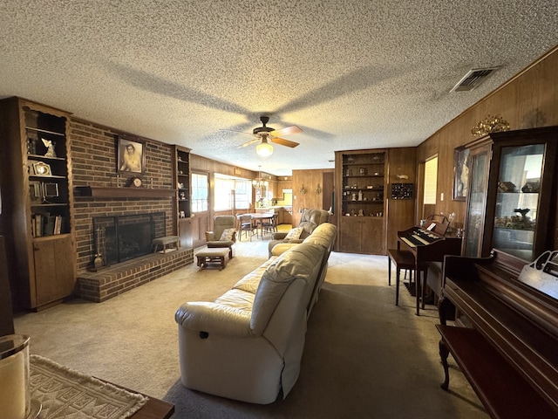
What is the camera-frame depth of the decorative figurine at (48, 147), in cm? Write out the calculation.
Edge pixels: (46, 139), (51, 157)
Real size across the line of sight ≈ 23.5 cm
Size in pixels = √((51 - 46)² + (157 - 139)²) = 19 px
Focal length ≈ 240 px
Distance = focal length · real size / size in pixels = 240 · 23.5 / 19 = 296.8 cm
